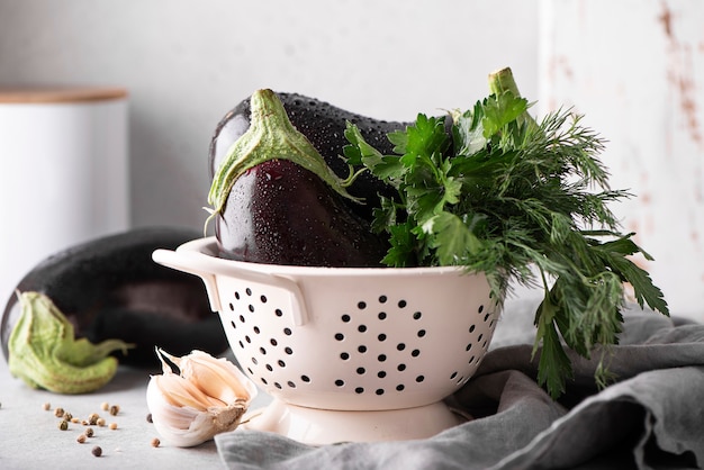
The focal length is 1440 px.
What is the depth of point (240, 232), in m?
0.777
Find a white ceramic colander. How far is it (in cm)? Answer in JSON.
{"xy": [349, 342], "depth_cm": 76.4}
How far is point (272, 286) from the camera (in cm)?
75.4
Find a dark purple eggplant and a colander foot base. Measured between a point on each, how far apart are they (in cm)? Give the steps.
Dark purple eggplant: at (321, 138), depth ≈ 82.7 cm
Colander foot base: at (351, 424), depth ≈ 79.6 cm
Difference in the image plane ≈ 16.1 cm
Depth difference = 82.7 - 79.6 = 3.1 cm
Straight-line distance = sqrt(difference in the image plane^2 + depth difference^2) = sqrt(16.1^2 + 3.1^2) = 16.4 cm
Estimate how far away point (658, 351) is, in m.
0.811
